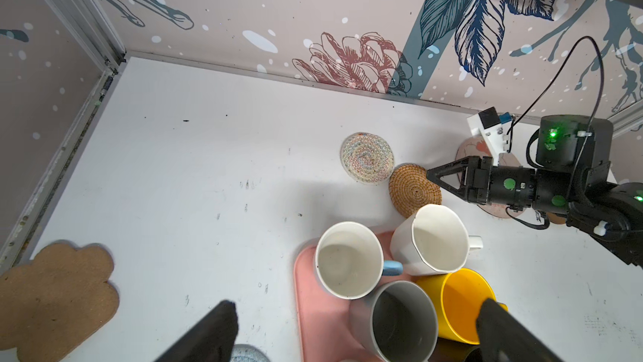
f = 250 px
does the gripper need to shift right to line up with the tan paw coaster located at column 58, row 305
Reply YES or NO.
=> NO
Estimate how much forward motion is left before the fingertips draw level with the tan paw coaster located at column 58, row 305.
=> Looks like 0.138 m.
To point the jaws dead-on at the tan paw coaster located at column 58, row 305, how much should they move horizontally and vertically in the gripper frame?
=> It's 0.346 m to the left and 0.179 m down in the gripper's frame.
